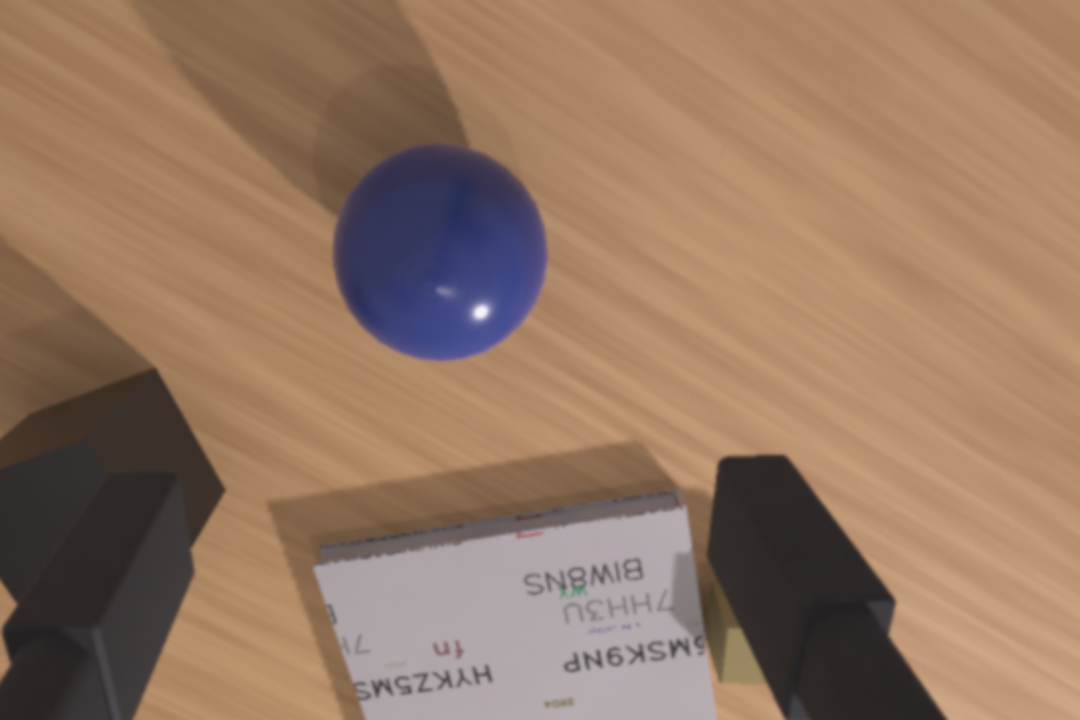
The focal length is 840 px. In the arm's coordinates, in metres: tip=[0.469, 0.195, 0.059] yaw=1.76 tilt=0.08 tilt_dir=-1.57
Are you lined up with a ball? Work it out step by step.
Ball: at (440, 252)
Spot straight below the gripper: (481, 268)
Offset right in the image ≈ -0.010 m
Offset up in the image ≈ 0.005 m
Image right, in the arm's axes = (cos(yaw), sin(yaw)) = (cos(1.76), sin(1.76)) = (-0.188, 0.982)
Image up, in the arm's axes = (-sin(yaw), cos(yaw)) = (-0.982, -0.188)
Move = offset right · image right + offset up · image up = -0.010 · (-0.188, 0.982) + 0.005 · (-0.982, -0.188) = (-0.003, -0.011) m
Target = tip + move = (0.469, 0.195) + (-0.003, -0.011) = (0.466, 0.184) m
Distance to move = √((-0.003)² + (-0.011)²) = 0.011 m
Lined up (within 0.02 m)? 0.011 < 0.02, so yes
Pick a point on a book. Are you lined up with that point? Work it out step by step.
Book: at (536, 669)
Spot straight below the gripper: (481, 268)
Offset right in the image ≈ 0.018 m
Offset up in the image ≈ -0.166 m
Image right, in the arm's axes = (cos(yaw), sin(yaw)) = (cos(1.76), sin(1.76)) = (-0.188, 0.982)
Image up, in the arm's axes = (-sin(yaw), cos(yaw)) = (-0.982, -0.188)
Move = offset right · image right + offset up · image up = 0.018 · (-0.188, 0.982) + (-0.166) · (-0.982, -0.188) = (0.160, 0.049) m
Target = tip + move = (0.469, 0.195) + (0.160, 0.049) = (0.629, 0.244) m
Distance to move = √(0.160² + 0.049²) = 0.167 m
Lined up (within 0.02 m)? 0.167 ≥ 0.02, so no
